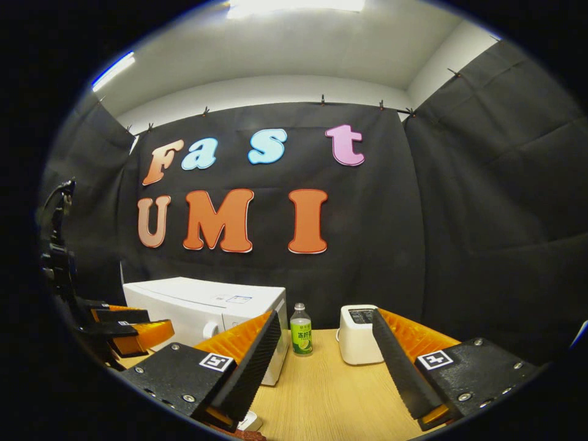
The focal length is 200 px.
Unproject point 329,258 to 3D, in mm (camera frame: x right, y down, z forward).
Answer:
(141, 174, 755)

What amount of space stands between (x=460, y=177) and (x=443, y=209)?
0.610 ft

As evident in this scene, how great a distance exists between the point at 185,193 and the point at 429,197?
46.71 inches

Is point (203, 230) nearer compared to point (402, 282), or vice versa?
point (402, 282)

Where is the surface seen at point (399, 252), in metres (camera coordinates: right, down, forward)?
(0.445, 0.157, 0.735)

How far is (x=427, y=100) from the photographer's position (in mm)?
738

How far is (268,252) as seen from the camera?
2.549 feet

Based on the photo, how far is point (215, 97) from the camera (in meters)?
1.557

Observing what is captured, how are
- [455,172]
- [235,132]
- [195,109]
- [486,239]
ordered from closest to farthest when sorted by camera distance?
[486,239], [455,172], [235,132], [195,109]

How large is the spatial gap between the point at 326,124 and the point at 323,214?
0.565 meters

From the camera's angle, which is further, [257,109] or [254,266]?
[257,109]

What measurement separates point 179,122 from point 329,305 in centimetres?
151.5

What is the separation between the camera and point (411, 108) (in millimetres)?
919

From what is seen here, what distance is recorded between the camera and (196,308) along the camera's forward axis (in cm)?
31.8

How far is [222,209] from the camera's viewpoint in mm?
824

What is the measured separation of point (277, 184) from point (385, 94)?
6.704ft

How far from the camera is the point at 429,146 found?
0.770 m

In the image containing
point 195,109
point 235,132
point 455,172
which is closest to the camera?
point 455,172

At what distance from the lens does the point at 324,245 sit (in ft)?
2.510

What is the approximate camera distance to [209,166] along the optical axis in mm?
881

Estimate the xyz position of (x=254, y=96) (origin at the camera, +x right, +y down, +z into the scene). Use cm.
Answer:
(-48.2, -147.5, 164.1)

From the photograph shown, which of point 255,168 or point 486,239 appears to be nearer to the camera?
point 486,239

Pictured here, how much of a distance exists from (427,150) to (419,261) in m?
0.660
